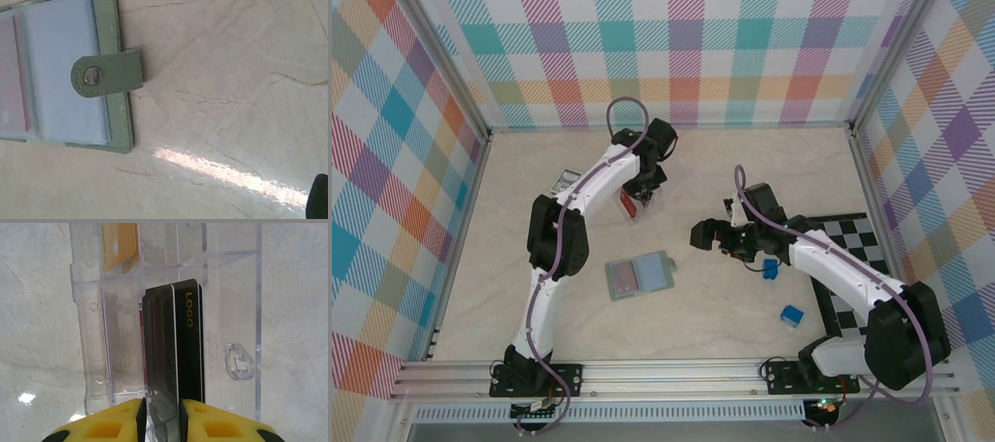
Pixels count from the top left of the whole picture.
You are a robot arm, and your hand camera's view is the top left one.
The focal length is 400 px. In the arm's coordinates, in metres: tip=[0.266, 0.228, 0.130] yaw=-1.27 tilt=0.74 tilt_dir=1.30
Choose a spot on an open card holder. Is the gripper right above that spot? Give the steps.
Open card holder: at (65, 53)
Where the gripper would land: (271, 108)
Gap right in the image ≈ -0.130 m
Gap up in the image ≈ 0.022 m
Image right, in the arm's axes = (cos(yaw), sin(yaw)) = (cos(-1.27), sin(-1.27)) = (0.296, -0.955)
Image up, in the arm's axes = (-sin(yaw), cos(yaw)) = (0.955, 0.296)
Move = gap right * image right + gap up * image up = -0.130 * (0.296, -0.955) + 0.022 * (0.955, 0.296) = (-0.017, 0.131) m
New position = tip + move = (0.266, 0.228) + (-0.017, 0.131) = (0.249, 0.359) m
Length of the move = sqrt((-0.017)^2 + 0.131^2) = 0.132 m
Lined up (within 0.02 m)? 0.132 >= 0.02, so no
